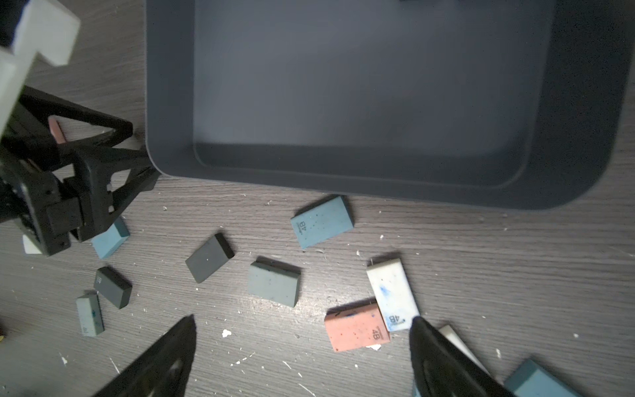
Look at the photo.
Q1. Is the dark grey block eraser at pixel <113, 287> to the gripper's left or to its right? Answer in a sentence.
A1. Measured against the claw, the dark grey block eraser at pixel <113, 287> lies left.

Q2. Tell me the along-axis distance from the gripper's tips to the dark grey block eraser at pixel <113, 287>. Answer in a sentence.
A2. Along the gripper's pointing direction, the dark grey block eraser at pixel <113, 287> lies ahead of the fingertips by 0.117m.

